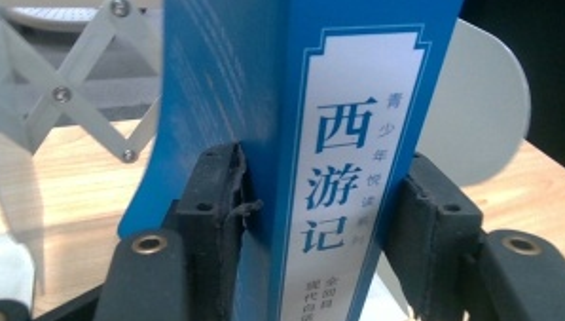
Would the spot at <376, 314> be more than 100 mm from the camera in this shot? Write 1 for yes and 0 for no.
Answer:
1
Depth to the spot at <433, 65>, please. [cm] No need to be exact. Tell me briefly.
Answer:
Measured from the camera, the spot at <433, 65> is 7 cm away.
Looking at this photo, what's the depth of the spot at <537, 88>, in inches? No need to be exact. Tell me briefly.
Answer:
The camera is separated from the spot at <537, 88> by 45 in.
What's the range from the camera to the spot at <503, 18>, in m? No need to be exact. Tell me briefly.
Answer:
The spot at <503, 18> appears at a camera distance of 1.23 m.
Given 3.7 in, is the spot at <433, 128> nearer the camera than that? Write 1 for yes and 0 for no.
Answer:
0
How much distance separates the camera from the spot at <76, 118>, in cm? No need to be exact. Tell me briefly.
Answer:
The distance from the camera to the spot at <76, 118> is 24 cm.
